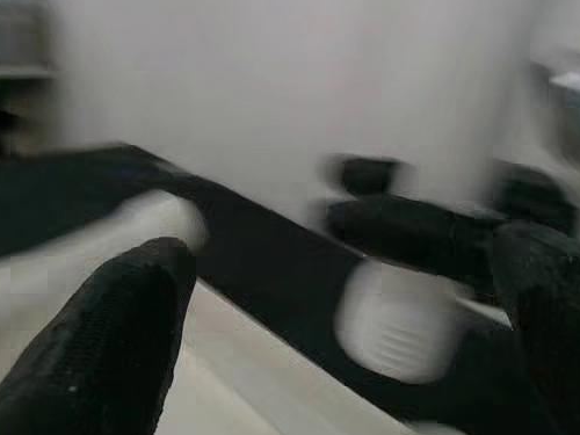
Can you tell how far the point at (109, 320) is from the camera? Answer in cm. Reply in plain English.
The estimated depth of the point at (109, 320) from the camera is 6.9 centimetres.
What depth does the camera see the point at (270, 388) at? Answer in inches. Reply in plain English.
The estimated depth of the point at (270, 388) from the camera is 12.4 inches.
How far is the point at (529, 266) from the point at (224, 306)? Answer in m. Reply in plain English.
The Euclidean distance from the point at (529, 266) to the point at (224, 306) measures 0.321 metres.
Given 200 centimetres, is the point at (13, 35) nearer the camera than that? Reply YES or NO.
YES
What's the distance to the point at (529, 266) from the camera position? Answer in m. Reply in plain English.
Measured from the camera, the point at (529, 266) is 0.082 metres away.
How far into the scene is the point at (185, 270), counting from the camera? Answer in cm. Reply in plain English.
The distance from the camera to the point at (185, 270) is 9.6 centimetres.
